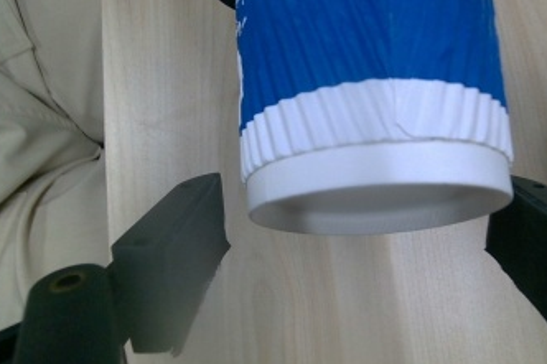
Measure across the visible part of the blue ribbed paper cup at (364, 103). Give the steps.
Real span ≈ 5.2 cm
Opposite edges: (241, 103), (503, 103)
Span in pixels = 503 - 241 = 262 px
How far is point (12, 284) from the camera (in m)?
0.230
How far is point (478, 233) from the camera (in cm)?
17.3
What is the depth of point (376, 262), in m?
0.172
